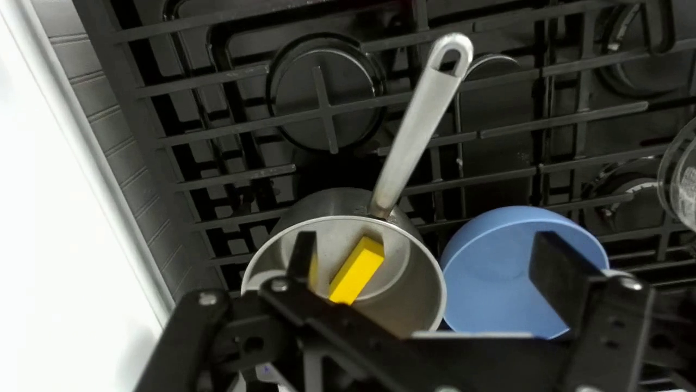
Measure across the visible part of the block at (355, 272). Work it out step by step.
Real span ≈ 3.4 cm
Edge pixels: (343, 263), (368, 281)
Span in pixels = √((368 - 343)² + (281 - 263)²) = 31 px
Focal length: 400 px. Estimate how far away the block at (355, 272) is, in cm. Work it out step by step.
Distance from the camera = focal length × real span / span in pixels = 400 × 3.4 / 31 = 43.9 cm
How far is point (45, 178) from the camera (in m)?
0.408
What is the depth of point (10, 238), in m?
0.372
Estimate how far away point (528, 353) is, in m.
0.090
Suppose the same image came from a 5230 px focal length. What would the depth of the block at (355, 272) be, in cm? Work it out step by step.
Distance from the camera = focal length × real span / span in pixels = 5230 × 3.4 / 31 = 573.6 cm
